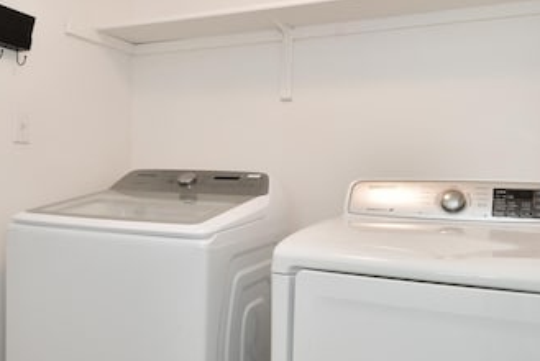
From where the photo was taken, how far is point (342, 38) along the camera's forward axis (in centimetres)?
220

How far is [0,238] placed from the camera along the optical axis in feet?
5.78

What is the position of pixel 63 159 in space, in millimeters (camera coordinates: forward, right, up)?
(2064, -862, 86)

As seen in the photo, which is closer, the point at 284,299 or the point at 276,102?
the point at 284,299

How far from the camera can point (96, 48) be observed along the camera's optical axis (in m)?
2.29

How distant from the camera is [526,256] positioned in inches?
46.7

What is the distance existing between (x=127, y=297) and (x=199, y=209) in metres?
0.37

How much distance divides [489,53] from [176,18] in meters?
1.18

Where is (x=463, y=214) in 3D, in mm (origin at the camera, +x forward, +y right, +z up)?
(1669, 582, -108)

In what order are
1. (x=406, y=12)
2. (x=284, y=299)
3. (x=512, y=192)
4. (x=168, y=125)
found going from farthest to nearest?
(x=168, y=125) → (x=406, y=12) → (x=512, y=192) → (x=284, y=299)

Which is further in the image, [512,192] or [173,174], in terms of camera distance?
[173,174]

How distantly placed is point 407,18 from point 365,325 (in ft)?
4.39

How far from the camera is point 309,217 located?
2220 millimetres

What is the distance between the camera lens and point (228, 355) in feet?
4.94

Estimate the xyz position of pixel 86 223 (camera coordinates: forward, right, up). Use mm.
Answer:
(1504, -560, -132)

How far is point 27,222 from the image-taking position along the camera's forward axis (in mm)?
1575

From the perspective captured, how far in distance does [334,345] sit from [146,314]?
21.1 inches

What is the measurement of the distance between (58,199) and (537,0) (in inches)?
74.9

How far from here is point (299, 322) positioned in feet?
4.09

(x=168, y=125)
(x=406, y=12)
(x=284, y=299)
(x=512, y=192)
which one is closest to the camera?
(x=284, y=299)

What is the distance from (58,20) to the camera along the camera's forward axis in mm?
2048

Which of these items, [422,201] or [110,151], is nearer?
[422,201]

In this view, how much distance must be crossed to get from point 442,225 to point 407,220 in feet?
0.36
